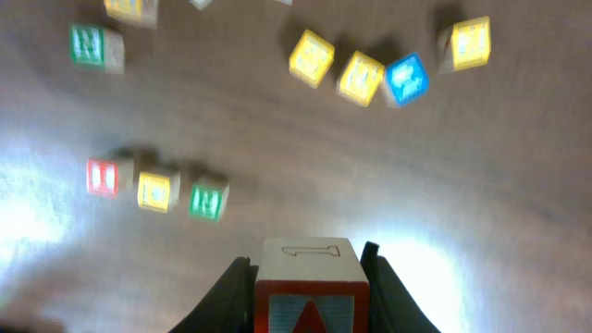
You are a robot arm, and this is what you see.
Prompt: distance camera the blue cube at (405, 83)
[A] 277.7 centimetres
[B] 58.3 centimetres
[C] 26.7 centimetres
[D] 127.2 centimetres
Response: C

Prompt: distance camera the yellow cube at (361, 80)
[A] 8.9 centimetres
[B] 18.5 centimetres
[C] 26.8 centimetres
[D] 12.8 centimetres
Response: C

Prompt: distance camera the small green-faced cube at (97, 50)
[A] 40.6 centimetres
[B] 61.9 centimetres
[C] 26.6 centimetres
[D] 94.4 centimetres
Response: C

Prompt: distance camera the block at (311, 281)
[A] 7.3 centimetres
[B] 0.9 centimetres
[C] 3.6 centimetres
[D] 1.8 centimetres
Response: A

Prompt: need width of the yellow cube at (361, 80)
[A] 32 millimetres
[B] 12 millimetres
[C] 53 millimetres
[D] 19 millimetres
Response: A

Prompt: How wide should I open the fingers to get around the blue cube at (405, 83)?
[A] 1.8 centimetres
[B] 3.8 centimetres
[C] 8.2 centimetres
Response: B

